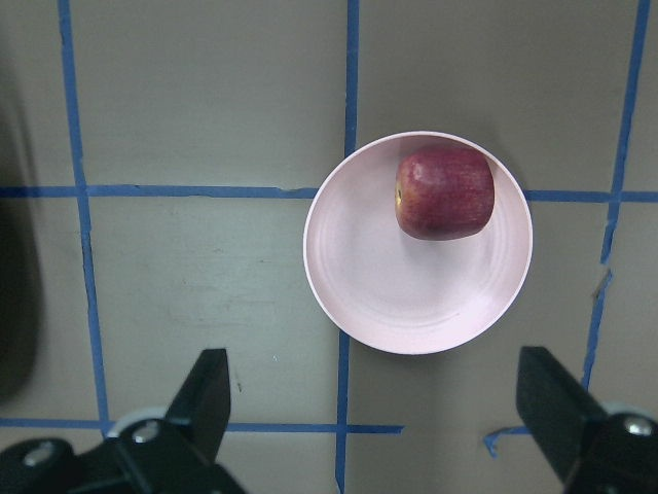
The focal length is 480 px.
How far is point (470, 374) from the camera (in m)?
0.470
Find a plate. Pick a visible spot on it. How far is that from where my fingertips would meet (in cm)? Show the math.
Where the fingertips would meet: pixel (371, 361), depth ≈ 15.9 cm
Plate: pixel (391, 300), depth ≈ 44.3 cm
Forward = object depth - fingertip depth = 44.3 - 15.9 = 28.4 cm
Right of the fingertips ≈ 3.8 cm
Down from the fingertips ≈ 1.2 cm
Total distance = √(forward² + right² + down²) = √(28.4² + 3.8² + 1.2²) = 28.7 cm
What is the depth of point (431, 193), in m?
0.348
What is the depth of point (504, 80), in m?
0.406
